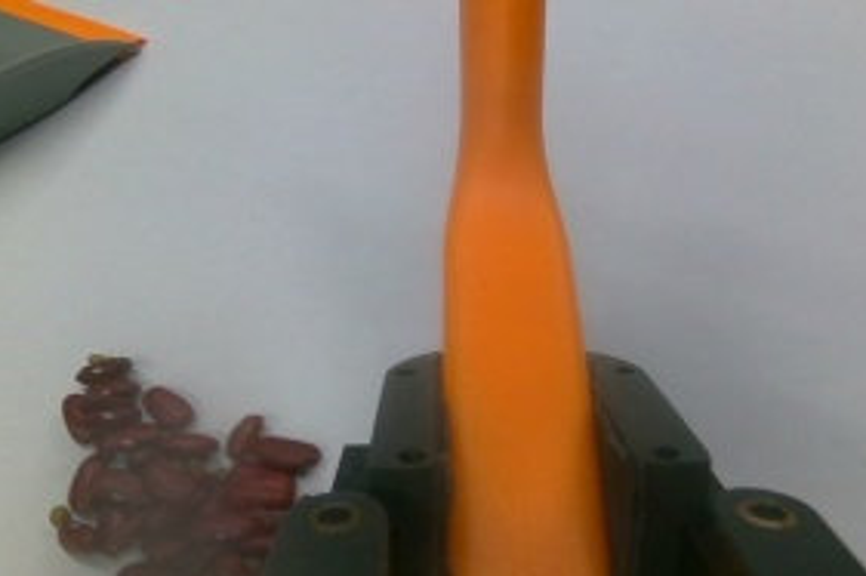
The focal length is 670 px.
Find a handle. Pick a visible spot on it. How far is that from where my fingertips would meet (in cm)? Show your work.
Where the fingertips would meet: pixel (501, 407), depth ≈ 11.2 cm
Handle: pixel (506, 232), depth ≈ 9.7 cm
Ahead = object depth − fingertip depth = 9.7 − 11.2 = -1.5 cm
Right of the fingertips ≈ 0.0 cm
Down from the fingertips ≈ -2.6 cm
Straight-line distance = √(ahead² + right² + down²) = √((-1.5)² + 0.0² + (-2.6)²) = 3.0 cm
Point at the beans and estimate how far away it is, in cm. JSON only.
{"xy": [167, 475], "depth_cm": 17.0}
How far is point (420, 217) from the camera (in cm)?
20.8
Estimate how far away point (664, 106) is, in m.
0.23
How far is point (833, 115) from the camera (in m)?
0.22
